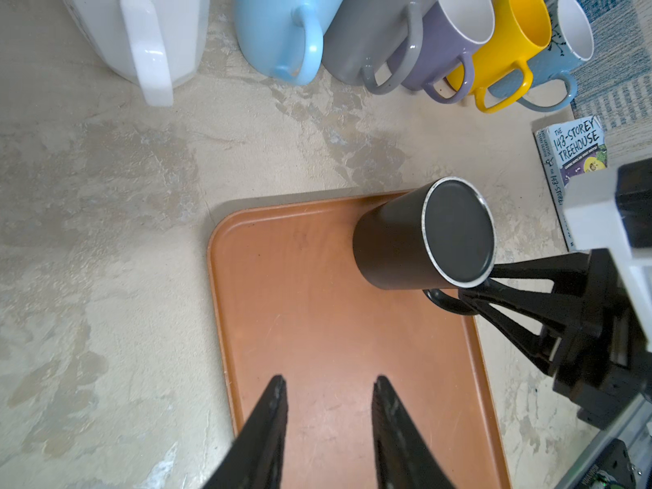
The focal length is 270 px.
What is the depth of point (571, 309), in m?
0.17
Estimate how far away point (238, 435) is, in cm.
6.2
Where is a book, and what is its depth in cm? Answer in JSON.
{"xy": [572, 148], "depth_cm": 45.7}
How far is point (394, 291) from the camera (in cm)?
29.0
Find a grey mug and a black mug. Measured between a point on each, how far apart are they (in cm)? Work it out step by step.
Grey mug: pixel (371, 26), depth: about 23.7 cm
Black mug: pixel (425, 238), depth: about 19.6 cm
Gap across the image: about 17.4 cm
Depth gap = 23.7 - 19.6 = 4.1 cm
Distance = sqrt(gap across the image^2 + depth gap^2) = sqrt(17.4^2 + 4.1^2) = 17.9 cm
